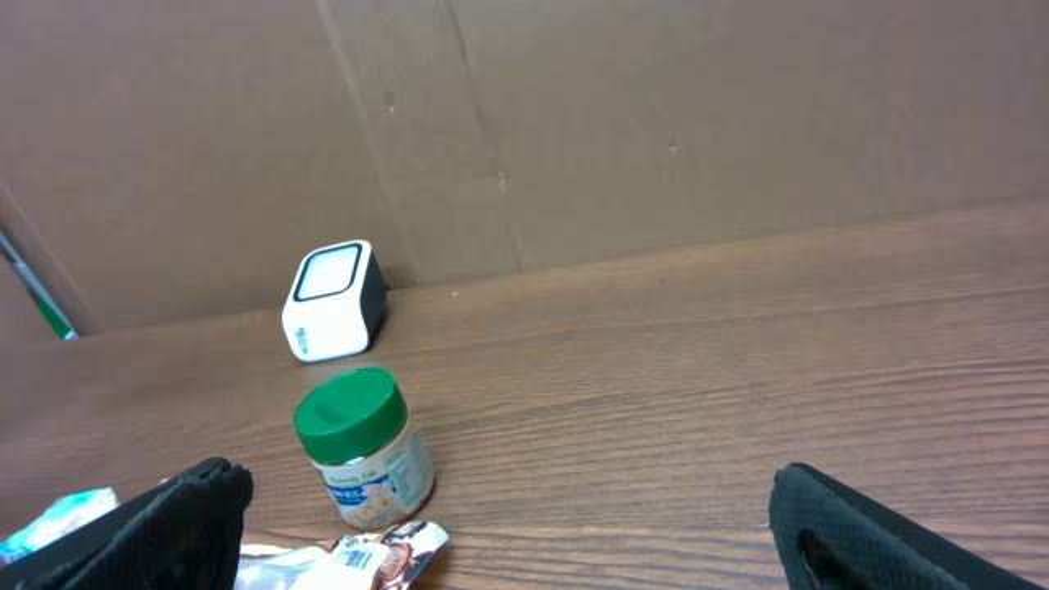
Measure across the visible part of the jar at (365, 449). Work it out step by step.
True span ≈ 6.0 cm
Opposite edges: (320, 472), (413, 426)
Span in the image = sqrt((413 - 320)^2 + (472 - 426)^2) = 104 px
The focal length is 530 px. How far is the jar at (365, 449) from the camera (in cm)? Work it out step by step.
Distance = focal length * true span / span in the image = 530 * 6.0 / 104 = 30.6 cm
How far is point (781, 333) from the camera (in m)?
0.419
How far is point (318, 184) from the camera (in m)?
0.667
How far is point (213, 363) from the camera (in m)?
0.641
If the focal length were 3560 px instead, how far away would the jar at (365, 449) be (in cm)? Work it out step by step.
Distance = focal length * true span / span in the image = 3560 * 6.0 / 104 = 205.4 cm
